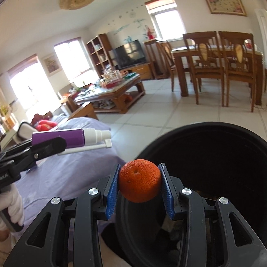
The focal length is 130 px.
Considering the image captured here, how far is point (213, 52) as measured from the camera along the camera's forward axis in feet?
3.570

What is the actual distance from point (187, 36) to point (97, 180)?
159.3cm

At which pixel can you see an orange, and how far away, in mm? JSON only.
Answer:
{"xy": [140, 181], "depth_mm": 93}

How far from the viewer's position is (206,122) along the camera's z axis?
22.8 centimetres

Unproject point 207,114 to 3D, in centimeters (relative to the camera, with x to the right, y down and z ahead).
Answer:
(90.9, -24.4, 136.5)

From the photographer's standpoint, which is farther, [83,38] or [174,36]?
[83,38]

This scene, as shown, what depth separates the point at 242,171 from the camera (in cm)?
18.5

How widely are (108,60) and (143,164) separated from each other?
443.7 centimetres

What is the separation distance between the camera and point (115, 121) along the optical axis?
2.015m

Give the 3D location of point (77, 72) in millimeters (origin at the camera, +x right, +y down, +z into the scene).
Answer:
(-1919, -2079, 3699)

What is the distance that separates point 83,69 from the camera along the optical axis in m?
3.861

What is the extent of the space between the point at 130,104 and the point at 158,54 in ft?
5.967

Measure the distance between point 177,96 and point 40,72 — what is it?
3746 mm

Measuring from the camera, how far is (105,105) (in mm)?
2481

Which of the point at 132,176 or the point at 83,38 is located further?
the point at 83,38

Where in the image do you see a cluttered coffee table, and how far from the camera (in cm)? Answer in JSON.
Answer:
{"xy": [113, 90], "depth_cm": 190.2}

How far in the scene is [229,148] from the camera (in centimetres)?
20.2

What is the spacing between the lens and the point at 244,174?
179 millimetres

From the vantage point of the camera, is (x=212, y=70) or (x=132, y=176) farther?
(x=212, y=70)
